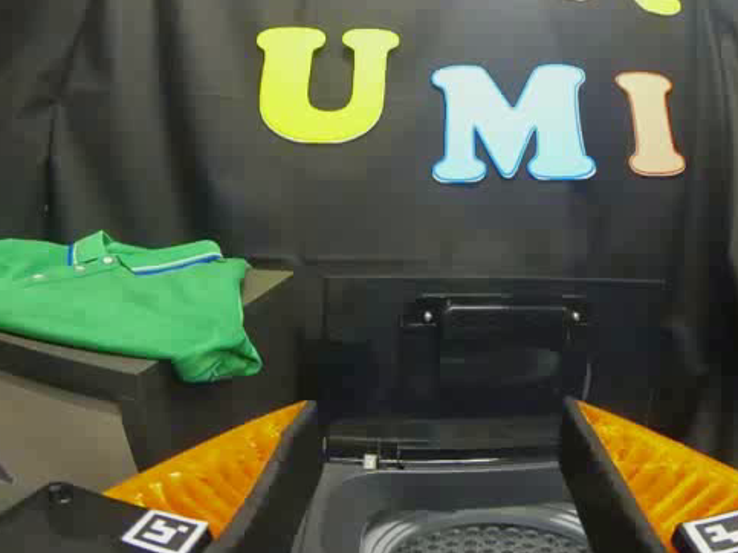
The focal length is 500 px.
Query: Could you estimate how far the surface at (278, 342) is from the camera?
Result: 17.9 in
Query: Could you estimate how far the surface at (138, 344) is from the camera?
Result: 9.6 in
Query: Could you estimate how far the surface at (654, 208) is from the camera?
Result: 41.1 in
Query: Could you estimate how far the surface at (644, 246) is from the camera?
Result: 41.5 in
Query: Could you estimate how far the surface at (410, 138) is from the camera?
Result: 41.1 in
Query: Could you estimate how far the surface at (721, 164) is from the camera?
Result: 38.5 in
